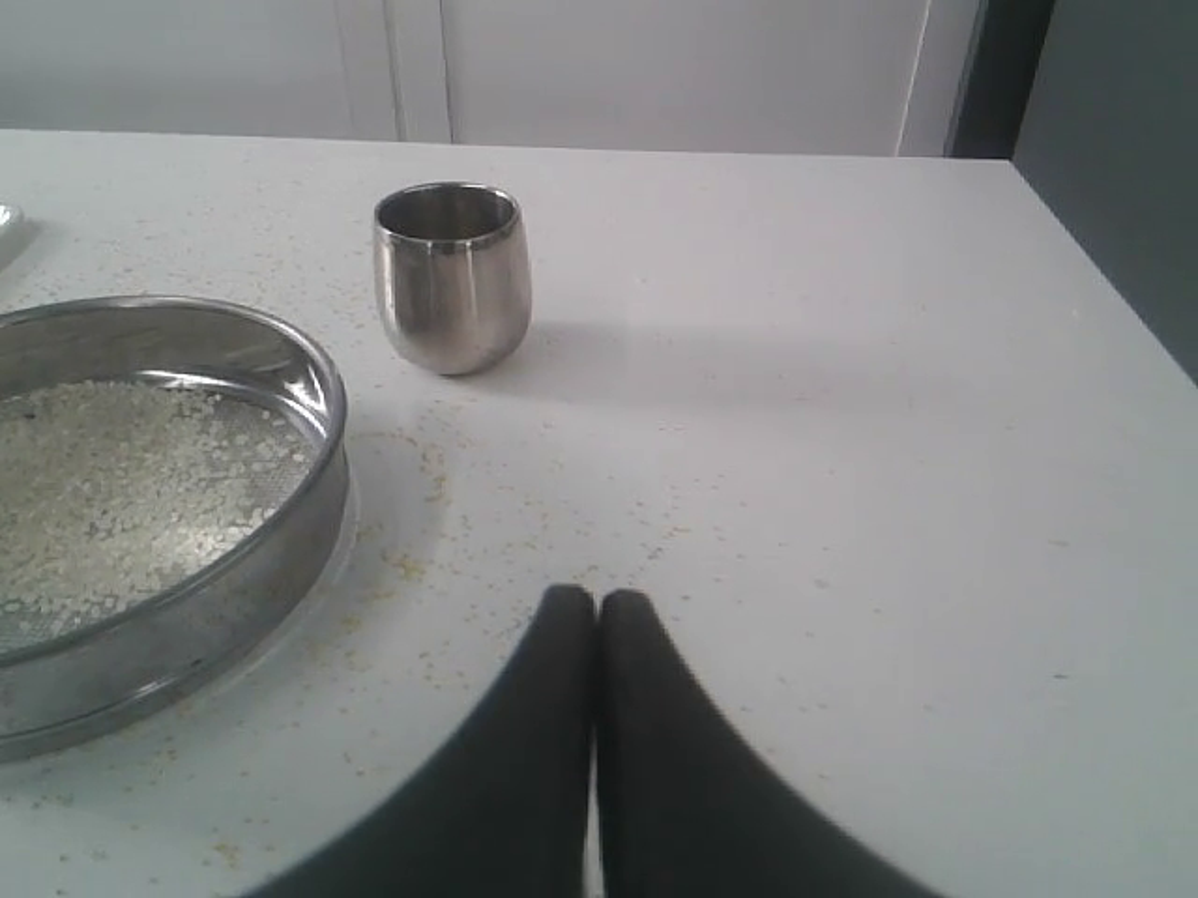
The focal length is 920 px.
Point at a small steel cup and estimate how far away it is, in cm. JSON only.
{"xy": [452, 247], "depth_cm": 40.1}
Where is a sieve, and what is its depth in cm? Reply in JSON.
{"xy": [218, 477], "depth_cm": 38.7}
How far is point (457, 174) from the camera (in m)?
0.66
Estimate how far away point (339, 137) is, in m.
1.07
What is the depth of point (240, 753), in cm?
28.6
